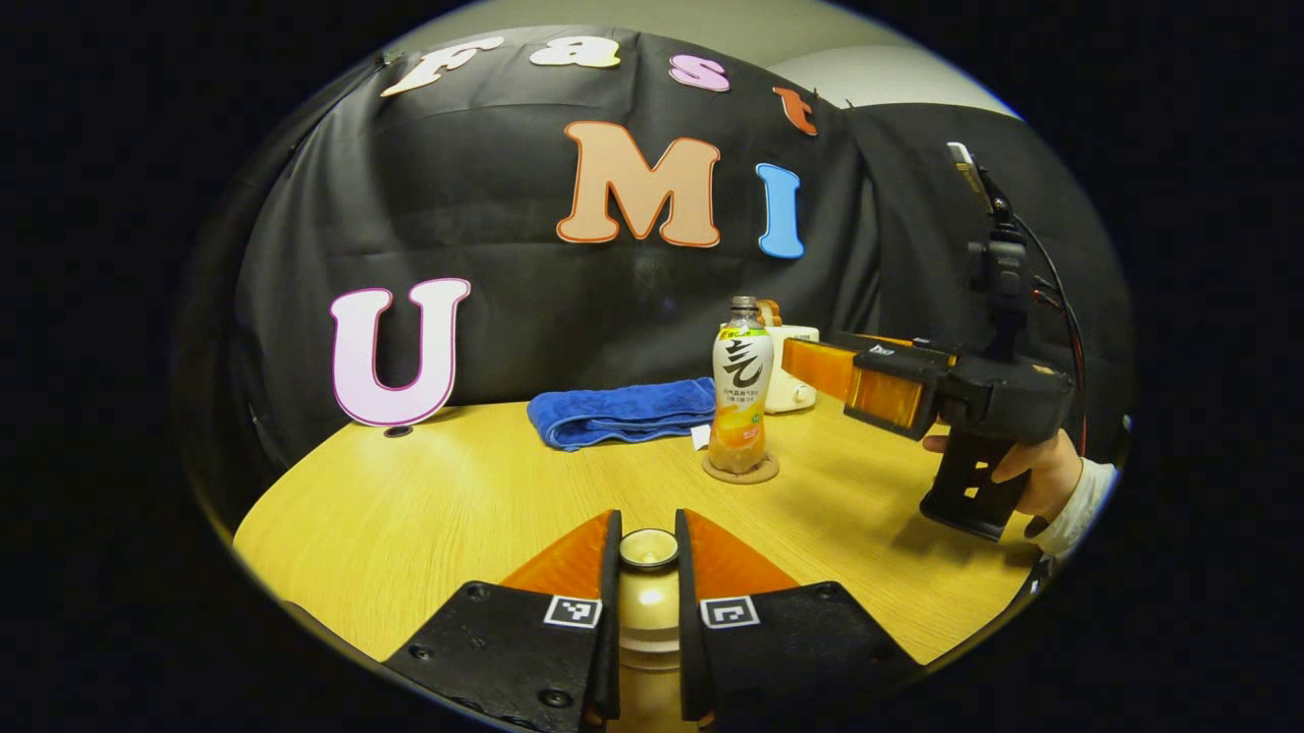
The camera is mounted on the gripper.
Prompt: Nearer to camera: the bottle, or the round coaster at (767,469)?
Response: The bottle.

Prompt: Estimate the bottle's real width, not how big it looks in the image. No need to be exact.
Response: 5 cm.

